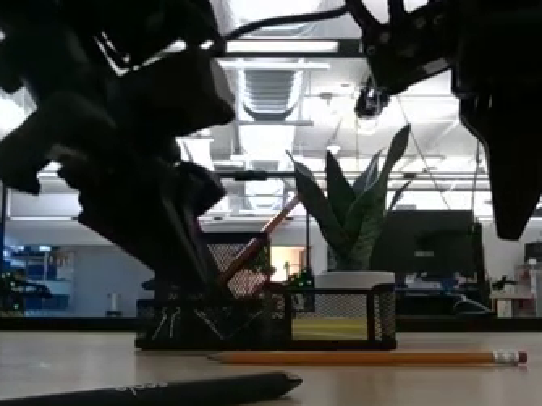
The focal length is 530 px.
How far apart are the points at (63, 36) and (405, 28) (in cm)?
20.8
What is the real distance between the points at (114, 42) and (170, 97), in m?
0.08
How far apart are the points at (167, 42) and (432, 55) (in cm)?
17.7
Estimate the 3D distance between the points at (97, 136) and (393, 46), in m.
0.17
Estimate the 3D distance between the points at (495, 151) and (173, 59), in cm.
18.5
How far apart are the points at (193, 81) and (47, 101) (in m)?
0.09
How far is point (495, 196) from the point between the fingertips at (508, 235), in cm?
2.7
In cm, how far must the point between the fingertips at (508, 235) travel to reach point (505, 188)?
3.0
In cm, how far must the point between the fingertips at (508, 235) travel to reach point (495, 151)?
5.2
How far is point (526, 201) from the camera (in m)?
0.28
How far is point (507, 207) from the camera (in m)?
0.29
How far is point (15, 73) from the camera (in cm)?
36.2
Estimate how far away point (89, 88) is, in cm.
24.2
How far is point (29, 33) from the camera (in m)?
0.33
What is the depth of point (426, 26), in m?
0.26
